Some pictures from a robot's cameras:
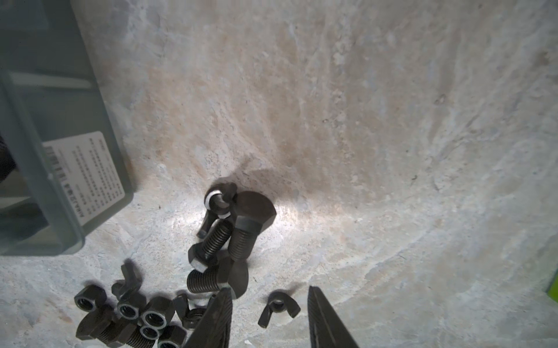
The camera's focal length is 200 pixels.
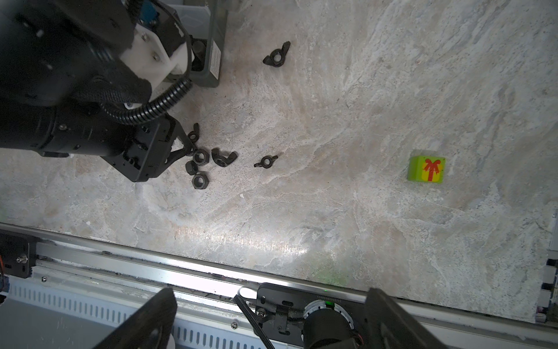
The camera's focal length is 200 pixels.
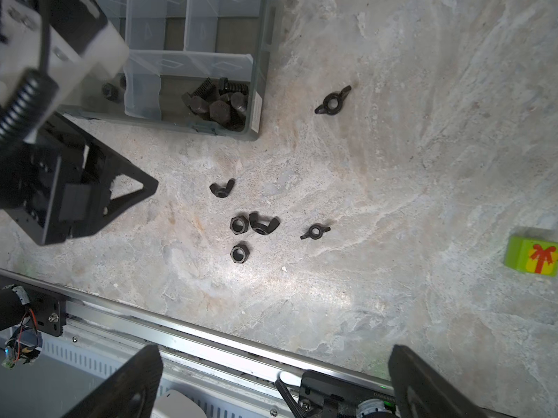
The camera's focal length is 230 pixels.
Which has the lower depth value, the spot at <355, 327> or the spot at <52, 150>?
The spot at <52, 150>.

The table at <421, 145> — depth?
25.1 cm.

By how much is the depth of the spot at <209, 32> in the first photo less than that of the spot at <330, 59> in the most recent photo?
17.4 cm.

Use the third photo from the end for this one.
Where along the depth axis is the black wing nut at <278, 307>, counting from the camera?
15.5 cm.

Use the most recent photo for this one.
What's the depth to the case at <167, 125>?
28.1 cm.

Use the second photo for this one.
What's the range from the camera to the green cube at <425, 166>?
23.4 cm.

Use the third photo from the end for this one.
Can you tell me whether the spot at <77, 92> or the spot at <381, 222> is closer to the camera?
The spot at <77, 92>.

